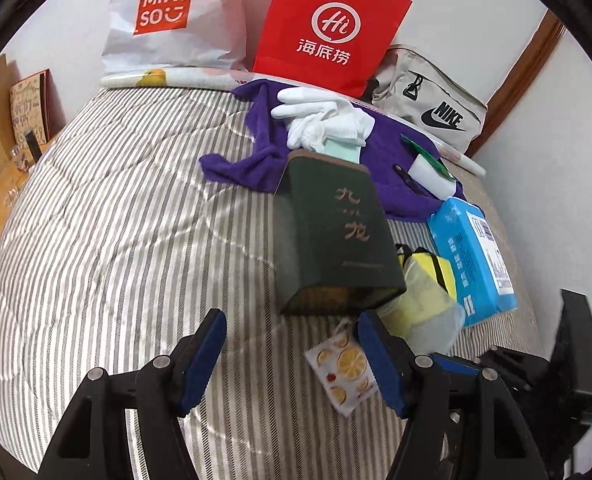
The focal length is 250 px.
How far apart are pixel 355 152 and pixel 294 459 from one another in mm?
324

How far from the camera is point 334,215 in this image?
16.3cm

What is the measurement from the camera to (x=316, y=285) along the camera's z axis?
0.439 feet

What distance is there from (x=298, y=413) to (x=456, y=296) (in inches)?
8.81

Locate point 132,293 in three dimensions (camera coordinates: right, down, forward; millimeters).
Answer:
(-122, 38, 149)

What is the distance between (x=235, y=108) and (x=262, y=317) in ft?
0.951

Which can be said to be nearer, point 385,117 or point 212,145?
point 212,145

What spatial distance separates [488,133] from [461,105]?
0.297 meters

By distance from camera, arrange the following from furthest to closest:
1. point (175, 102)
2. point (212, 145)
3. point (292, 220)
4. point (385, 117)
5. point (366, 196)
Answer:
1. point (385, 117)
2. point (175, 102)
3. point (212, 145)
4. point (366, 196)
5. point (292, 220)

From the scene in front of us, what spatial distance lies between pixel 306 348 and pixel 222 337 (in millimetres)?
87

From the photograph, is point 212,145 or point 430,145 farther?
point 430,145

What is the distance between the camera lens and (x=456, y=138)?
0.464 m

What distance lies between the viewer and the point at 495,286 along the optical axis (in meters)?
0.203

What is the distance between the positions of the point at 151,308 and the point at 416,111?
556mm

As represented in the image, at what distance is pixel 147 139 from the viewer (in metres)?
0.233

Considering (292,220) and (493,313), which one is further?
(493,313)

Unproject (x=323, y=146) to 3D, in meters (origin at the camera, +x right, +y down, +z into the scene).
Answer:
(0.030, -0.102, 0.252)

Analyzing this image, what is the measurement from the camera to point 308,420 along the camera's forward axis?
14.2 centimetres

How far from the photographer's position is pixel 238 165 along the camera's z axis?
0.664ft

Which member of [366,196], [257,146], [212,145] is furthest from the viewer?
[212,145]

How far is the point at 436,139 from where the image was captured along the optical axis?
1.473 feet

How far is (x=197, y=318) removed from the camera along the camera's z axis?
0.515 ft

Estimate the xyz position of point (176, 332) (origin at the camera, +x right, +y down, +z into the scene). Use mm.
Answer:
(-83, 64, 147)
